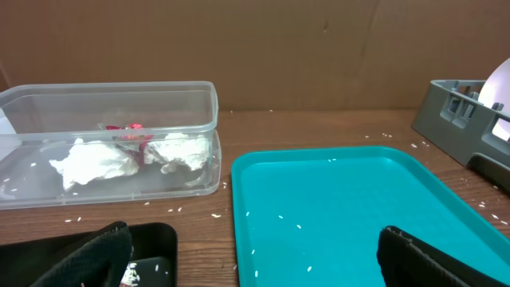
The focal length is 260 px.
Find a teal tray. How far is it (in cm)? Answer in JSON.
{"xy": [343, 191], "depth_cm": 37.0}
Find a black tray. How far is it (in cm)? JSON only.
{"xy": [154, 235], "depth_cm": 25.7}
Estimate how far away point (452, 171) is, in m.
0.437
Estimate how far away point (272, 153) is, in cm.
42.6
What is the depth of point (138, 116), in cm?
46.7
